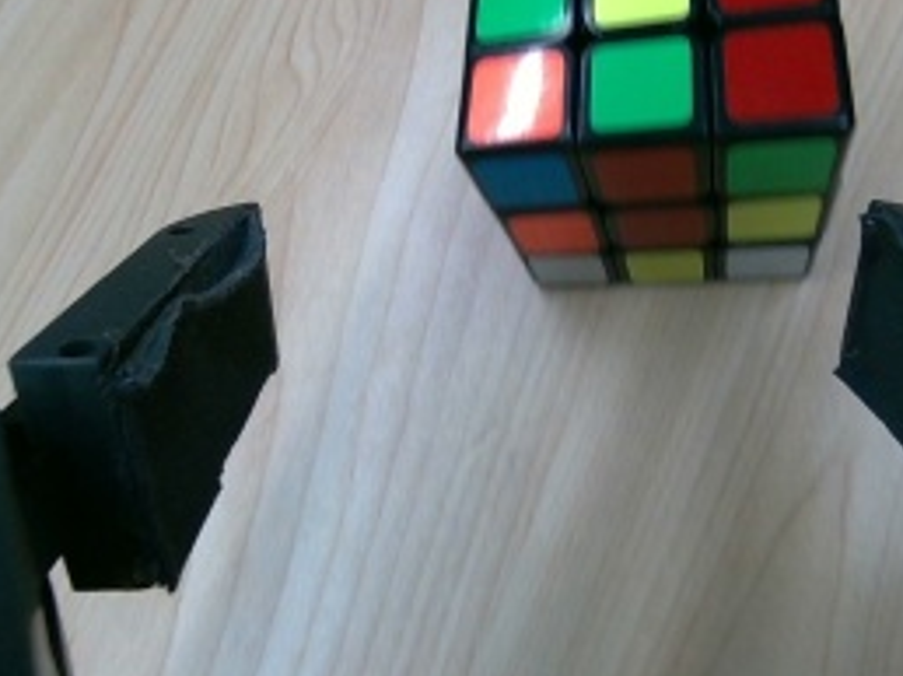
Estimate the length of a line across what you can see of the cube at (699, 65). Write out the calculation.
True size ~ 5.5 cm
Opposite edges: (468, 73), (845, 60)
Size in the image = sqrt((845 - 468)**2 + (73 - 60)**2) = 377 px
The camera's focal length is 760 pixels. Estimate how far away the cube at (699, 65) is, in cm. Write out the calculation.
Depth = focal length * true size / size in the image = 760 * 5.5 / 377 = 11.1 cm
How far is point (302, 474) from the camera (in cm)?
16.2
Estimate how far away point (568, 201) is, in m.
0.13
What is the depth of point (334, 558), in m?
0.15
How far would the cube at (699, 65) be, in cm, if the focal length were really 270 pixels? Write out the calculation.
Depth = focal length * true size / size in the image = 270 * 5.5 / 377 = 3.9 cm
